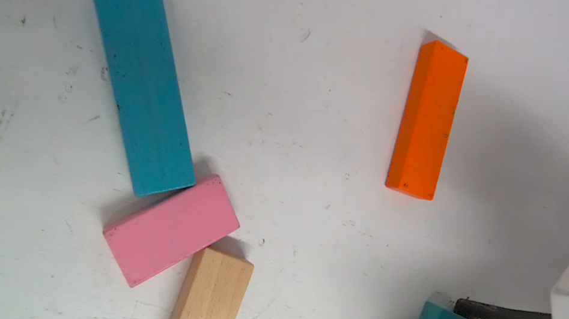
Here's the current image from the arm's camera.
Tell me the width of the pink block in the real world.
I'd estimate 2.8 centimetres.
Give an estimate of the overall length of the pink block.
Roughly 5.8 centimetres at its longest.
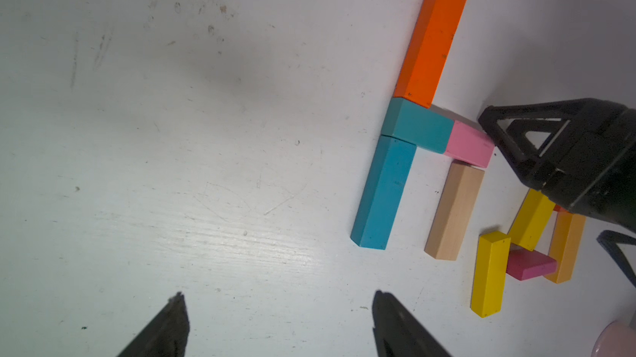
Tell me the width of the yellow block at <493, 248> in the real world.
I'd estimate 3.3 centimetres.
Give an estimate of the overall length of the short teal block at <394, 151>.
Roughly 8.9 centimetres at its longest.
